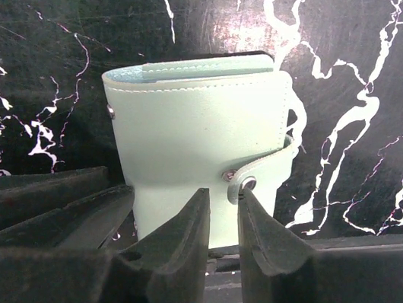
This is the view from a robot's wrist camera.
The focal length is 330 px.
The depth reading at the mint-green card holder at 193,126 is 14.6 cm.
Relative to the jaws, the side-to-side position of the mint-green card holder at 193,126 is 1.3 cm left.
